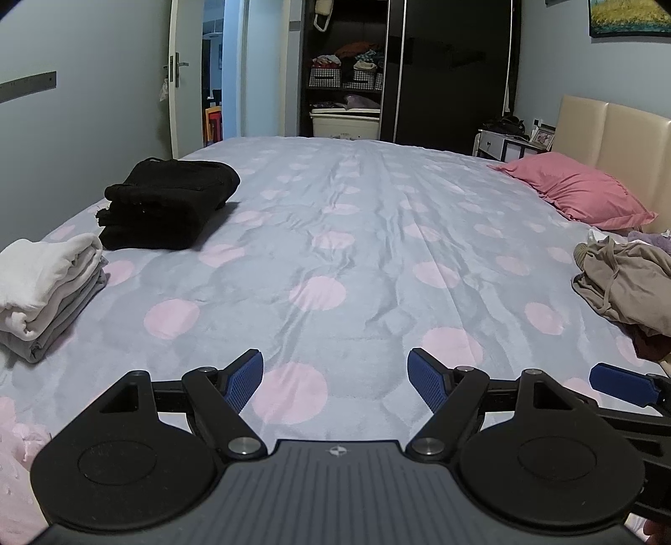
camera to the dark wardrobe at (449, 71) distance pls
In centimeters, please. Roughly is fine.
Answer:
195
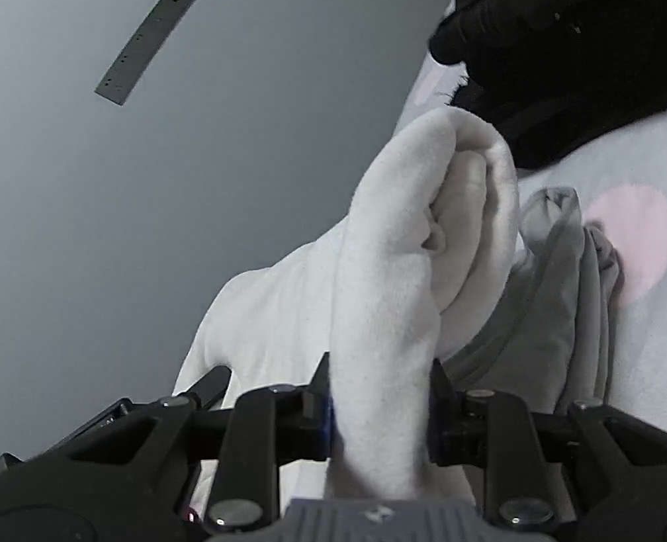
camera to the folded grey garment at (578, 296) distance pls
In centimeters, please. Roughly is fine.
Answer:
20
